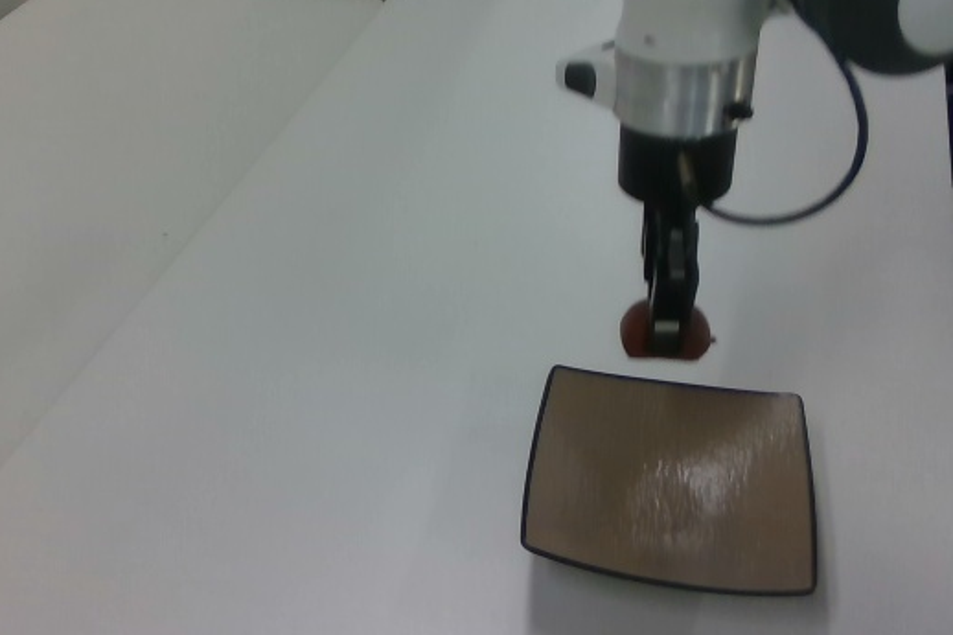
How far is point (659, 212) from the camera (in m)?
0.750
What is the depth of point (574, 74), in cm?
76.2
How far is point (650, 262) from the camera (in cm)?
77.5
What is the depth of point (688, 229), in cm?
74.1
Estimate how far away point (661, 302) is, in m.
0.752
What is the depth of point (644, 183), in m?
0.737
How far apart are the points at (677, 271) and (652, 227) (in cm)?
4.9
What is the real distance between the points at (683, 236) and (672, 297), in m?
0.041
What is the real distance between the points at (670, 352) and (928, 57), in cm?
27.6
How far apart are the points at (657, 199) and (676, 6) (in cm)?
13.2
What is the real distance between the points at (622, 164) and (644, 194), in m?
0.026
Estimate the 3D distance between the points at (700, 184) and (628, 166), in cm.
4.8
